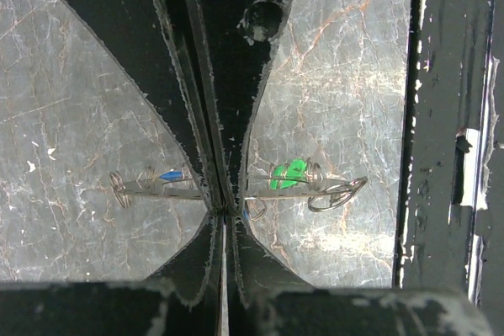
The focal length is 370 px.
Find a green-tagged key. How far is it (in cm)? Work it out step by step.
Location: (291, 170)
Endpoints: (271, 181), (306, 168)
Size in pixels = sqrt((306 - 271)^2 + (181 - 168)^2) = 37 px
Actual size ≈ 3.5 cm
Distance from the camera = focal length * actual size / size in pixels = 370 * 3.5 / 37 = 35.0 cm
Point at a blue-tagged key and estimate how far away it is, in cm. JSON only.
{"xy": [175, 174], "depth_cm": 34.4}
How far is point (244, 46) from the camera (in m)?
0.07
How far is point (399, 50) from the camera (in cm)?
32.6
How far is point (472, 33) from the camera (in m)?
0.32
